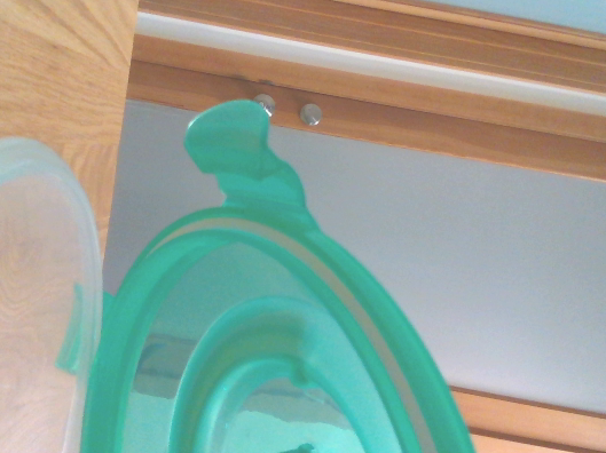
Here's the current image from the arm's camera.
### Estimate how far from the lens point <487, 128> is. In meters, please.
Approximately 1.682 meters

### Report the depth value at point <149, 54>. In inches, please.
Approximately 64.5 inches

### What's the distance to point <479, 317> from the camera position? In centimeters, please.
Approximately 173.5 centimeters

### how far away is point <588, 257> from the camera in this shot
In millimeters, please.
Approximately 1728 millimeters

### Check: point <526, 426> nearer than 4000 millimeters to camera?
Yes

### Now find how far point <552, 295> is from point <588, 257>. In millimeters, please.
Approximately 124 millimeters

